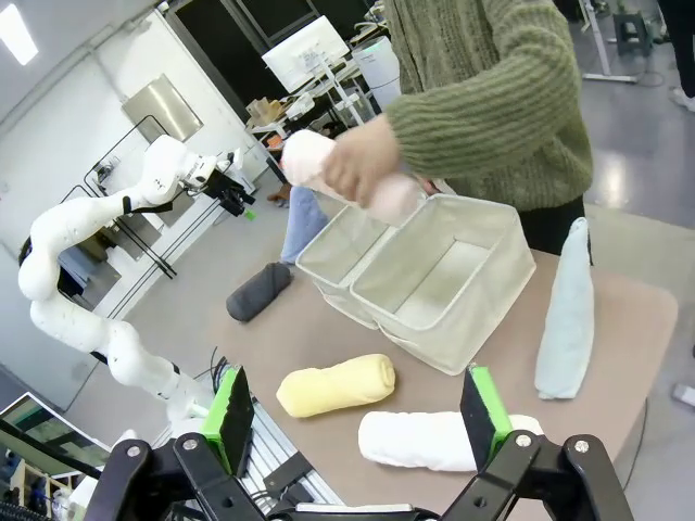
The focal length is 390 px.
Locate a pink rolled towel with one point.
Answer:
(305, 157)

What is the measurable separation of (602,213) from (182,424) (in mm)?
2085

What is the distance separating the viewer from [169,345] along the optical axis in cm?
306.3

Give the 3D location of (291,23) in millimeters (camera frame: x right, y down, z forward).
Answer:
(-689, -3010, 4136)

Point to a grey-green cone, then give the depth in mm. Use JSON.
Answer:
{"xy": [570, 315], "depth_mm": 497}

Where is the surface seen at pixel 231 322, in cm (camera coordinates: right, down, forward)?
(-34.9, 15.9, 114.4)

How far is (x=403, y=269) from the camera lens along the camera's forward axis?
0.806 m

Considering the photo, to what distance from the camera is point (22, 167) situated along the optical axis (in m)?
2.993

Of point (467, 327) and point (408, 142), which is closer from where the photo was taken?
point (408, 142)

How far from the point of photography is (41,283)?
713 millimetres

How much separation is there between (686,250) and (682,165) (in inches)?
25.87

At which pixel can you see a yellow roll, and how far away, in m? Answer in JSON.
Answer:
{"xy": [338, 384], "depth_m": 0.689}

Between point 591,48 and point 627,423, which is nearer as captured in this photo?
point 627,423

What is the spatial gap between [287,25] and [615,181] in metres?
4.046

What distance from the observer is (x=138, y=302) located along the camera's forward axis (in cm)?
409.7

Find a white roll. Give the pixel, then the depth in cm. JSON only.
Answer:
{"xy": [434, 440], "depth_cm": 51.9}

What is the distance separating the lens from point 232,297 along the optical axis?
3.576 feet

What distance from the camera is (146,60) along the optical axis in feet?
11.662

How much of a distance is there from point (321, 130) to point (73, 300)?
122.54 inches

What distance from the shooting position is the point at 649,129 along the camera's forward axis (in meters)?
1.892

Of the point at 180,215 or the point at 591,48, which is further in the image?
the point at 180,215
